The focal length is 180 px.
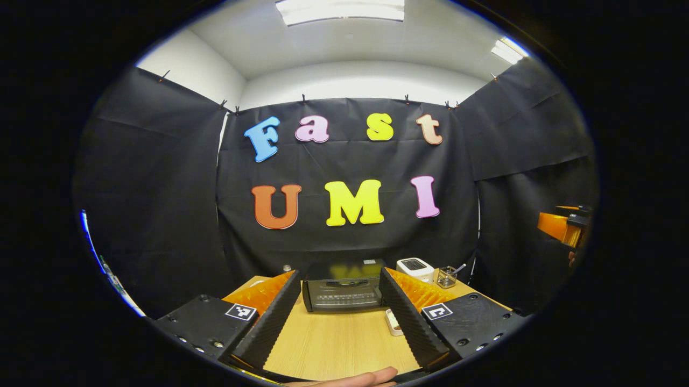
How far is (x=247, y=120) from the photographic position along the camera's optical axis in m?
0.962

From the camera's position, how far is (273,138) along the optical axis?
37.97 inches

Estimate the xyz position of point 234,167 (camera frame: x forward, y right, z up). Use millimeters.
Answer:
(906, -667, 207)

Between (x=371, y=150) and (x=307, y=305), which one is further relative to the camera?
(x=371, y=150)

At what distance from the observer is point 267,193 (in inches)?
36.57

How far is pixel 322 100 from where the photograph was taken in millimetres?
1027

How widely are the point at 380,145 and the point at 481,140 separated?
0.756 m

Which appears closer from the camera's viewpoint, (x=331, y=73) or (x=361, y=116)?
(x=361, y=116)

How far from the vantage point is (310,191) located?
0.955 metres

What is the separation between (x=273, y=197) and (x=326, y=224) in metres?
0.353

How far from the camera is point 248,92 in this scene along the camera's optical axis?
1.232 m

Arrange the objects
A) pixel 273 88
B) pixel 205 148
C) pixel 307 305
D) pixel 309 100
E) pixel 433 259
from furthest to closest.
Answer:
1. pixel 273 88
2. pixel 309 100
3. pixel 433 259
4. pixel 205 148
5. pixel 307 305

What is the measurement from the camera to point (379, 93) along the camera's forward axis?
1.243 metres

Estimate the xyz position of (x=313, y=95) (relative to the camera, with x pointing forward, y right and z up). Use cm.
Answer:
(105.8, -21.8, 86.2)

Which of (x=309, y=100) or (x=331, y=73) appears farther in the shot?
(x=331, y=73)

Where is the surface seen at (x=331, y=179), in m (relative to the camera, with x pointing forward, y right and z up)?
(0.970, -0.059, 0.116)

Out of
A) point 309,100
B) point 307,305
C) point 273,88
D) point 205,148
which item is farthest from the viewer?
point 273,88

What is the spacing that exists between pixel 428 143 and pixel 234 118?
1385 millimetres

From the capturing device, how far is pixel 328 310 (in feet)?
1.596

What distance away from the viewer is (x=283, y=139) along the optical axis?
0.975m

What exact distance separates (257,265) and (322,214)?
0.547m

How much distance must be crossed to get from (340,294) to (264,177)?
813mm

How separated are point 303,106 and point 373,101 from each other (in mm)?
500
